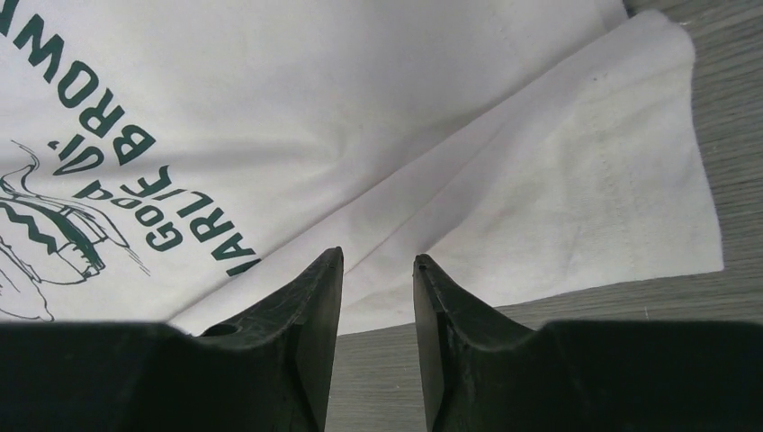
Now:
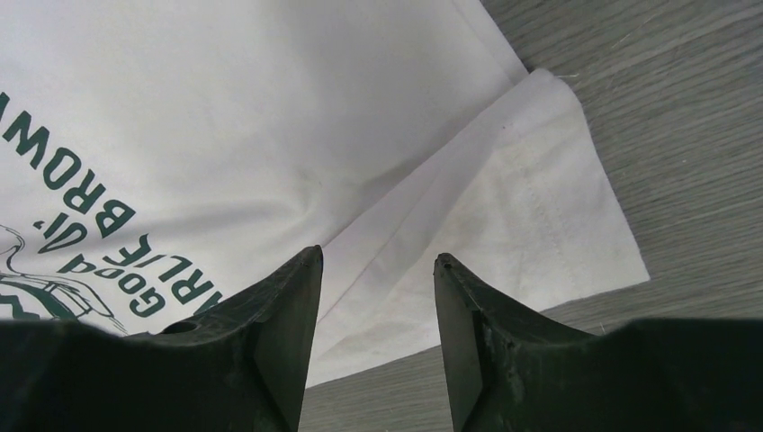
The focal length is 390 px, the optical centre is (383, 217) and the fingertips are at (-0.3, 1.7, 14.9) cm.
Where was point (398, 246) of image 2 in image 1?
[439, 207]
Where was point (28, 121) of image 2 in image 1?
[40, 26]
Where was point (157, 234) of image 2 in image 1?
[177, 167]
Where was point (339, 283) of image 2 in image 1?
[370, 237]
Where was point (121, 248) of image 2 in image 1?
[139, 178]
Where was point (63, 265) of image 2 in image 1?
[79, 190]
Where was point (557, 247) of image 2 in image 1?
[623, 223]
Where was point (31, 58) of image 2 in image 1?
out of view
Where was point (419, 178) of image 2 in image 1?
[476, 132]
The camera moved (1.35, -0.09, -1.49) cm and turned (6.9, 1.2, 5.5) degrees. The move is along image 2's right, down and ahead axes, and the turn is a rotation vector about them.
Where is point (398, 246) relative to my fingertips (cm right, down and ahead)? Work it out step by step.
Same point in image 1: (439, 207)
Lens distortion: small
With the camera's turn undone = (439, 207) rotated by (-6.9, -1.2, -5.5) degrees = (432, 249)
Shift in x = 432 - 398 = 34 px
Pixels from centre = 432 - 383 = 49 px
Depth = (focal length * move right - pixels from centre * move ahead) / shift = (390 * 1.35 - 49 * (-1.49)) / 34 = (526.5 - (-73.01)) / 34 = 599.51 / 34 = 17.6 cm
Right of the camera = (x - centre x) * depth / focal length = (398 - 383) * 17.6 / 390 = 0.7 cm
Down from the camera = (y - centre y) * depth / focal length = (246 - 217) * 17.6 / 390 = 1.3 cm
From the fingertips = (right, down, depth) - fingertips = (0.7, 1.3, 17.6) - (-0.3, 1.7, 14.9) = (1.0, -0.4, 2.7) cm
If I closed now, would that point be between the fingertips? no
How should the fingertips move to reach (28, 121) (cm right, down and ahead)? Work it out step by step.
Same point in image 1: (40, 26)
Lens distortion: small
With the camera's turn undone = (40, 26) rotated by (-6.9, -1.2, -5.5) degrees = (27, 111)
Shift in y = 111 - 121 = -10 px
Pixels from centre = 111 - 217 = -106 px
Depth = (focal length * move down - pixels from centre * move ahead) / shift = (390 * (-0.09) - (-106) * (-1.49)) / (-10) = (-35.1 - 157.94) / (-10) = -193.04 / (-10) = 19.3 cm
Right of the camera: about -17.8 cm
Down from the camera: about -4.8 cm
From the fingertips = (right, down, depth) - fingertips = (-17.8, -4.8, 19.3) - (-0.3, 1.7, 14.9) = (-17.5, -6.5, 4.4) cm
If I closed now, would that point be between the fingertips? no
